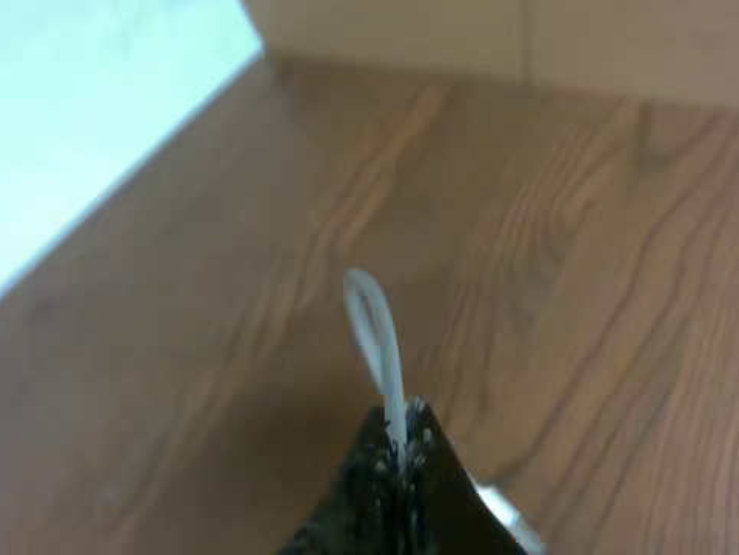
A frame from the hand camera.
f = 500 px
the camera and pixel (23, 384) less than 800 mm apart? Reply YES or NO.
YES
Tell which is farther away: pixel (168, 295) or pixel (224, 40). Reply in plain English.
Of the two, pixel (168, 295) and pixel (224, 40), the farther is pixel (224, 40).
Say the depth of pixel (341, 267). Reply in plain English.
The z-distance from the camera to pixel (341, 267) is 443 mm.
